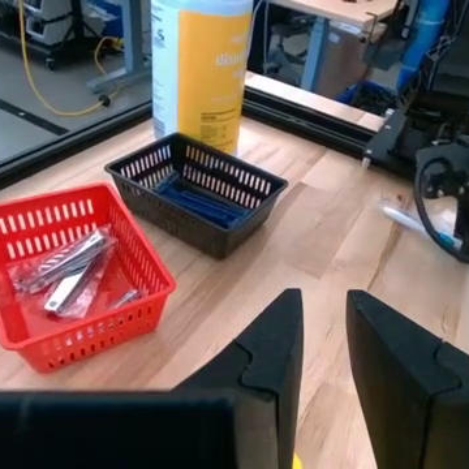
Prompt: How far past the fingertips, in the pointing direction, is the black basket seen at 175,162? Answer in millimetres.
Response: 399 mm.

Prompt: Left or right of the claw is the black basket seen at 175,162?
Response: Left.

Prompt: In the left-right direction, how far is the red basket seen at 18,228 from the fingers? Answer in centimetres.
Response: Left by 24.1 cm.

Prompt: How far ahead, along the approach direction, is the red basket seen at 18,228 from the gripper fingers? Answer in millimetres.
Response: 243 mm.

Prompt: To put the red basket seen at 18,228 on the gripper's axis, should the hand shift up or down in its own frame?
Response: Down.

